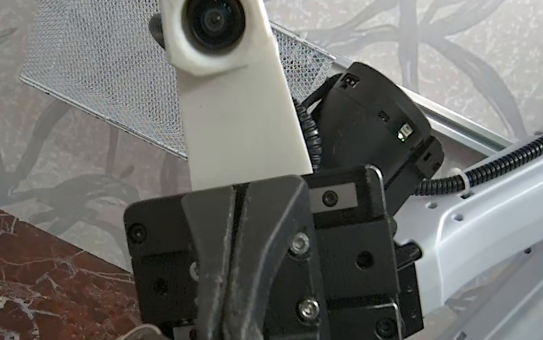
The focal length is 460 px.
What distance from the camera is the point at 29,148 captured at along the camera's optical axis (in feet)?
2.231

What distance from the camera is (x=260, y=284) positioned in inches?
4.58

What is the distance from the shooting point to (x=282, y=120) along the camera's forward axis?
0.574 feet

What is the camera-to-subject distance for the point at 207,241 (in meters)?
0.134

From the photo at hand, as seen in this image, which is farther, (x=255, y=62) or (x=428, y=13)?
(x=428, y=13)

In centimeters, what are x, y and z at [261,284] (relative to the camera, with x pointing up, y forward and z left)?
(-2.8, 11.8, 0.3)

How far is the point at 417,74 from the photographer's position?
670 mm

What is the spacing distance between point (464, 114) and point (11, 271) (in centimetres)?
62.9

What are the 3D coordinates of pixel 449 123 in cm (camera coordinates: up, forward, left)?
(5.5, 66.1, -23.4)

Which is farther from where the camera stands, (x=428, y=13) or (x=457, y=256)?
(x=428, y=13)

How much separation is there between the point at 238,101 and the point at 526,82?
61.8cm

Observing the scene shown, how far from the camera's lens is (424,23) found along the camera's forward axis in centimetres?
65.7

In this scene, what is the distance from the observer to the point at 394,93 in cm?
25.2

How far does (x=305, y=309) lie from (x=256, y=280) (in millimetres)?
48

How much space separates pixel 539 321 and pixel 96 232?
59.1 cm

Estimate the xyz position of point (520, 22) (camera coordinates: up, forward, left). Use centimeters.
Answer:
(17.5, 65.9, -31.6)

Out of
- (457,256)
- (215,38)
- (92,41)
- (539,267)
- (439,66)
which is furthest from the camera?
(439,66)

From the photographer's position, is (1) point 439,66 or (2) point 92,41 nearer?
(2) point 92,41

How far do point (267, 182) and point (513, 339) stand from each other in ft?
1.023

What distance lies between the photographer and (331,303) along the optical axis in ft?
0.574

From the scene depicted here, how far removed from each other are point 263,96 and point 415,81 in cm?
54.4

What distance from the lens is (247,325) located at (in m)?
0.102

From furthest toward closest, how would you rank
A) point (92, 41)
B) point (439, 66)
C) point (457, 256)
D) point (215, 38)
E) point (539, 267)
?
point (439, 66) > point (92, 41) > point (539, 267) > point (457, 256) > point (215, 38)
